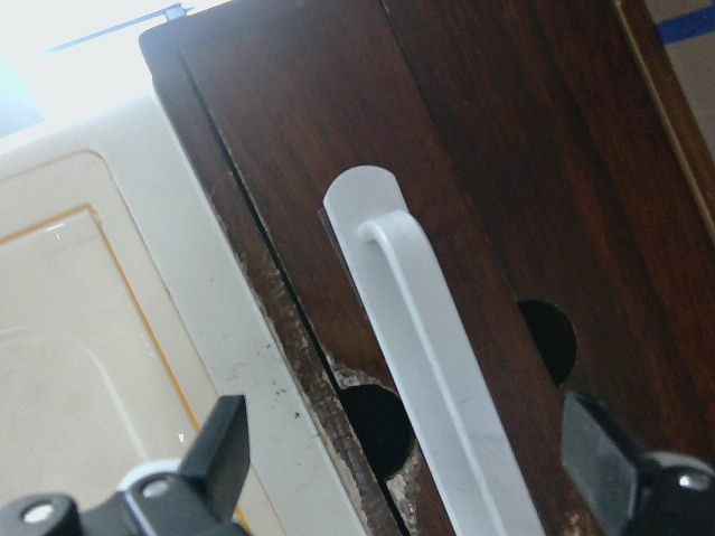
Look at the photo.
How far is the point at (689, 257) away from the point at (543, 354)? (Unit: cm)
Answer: Roughly 8.1 centimeters.
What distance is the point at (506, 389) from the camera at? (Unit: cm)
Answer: Roughly 20.9 centimeters.
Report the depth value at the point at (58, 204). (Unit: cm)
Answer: Roughly 19.5 centimeters.
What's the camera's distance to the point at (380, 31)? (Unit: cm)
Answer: Roughly 20.7 centimeters.
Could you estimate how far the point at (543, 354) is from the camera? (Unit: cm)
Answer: Roughly 22.0 centimeters.
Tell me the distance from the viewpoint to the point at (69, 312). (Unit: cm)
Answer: Roughly 19.5 centimeters.
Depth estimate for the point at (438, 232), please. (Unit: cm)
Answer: Roughly 20.8 centimeters.
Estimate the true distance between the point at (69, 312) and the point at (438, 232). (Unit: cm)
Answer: Roughly 14.2 centimeters.
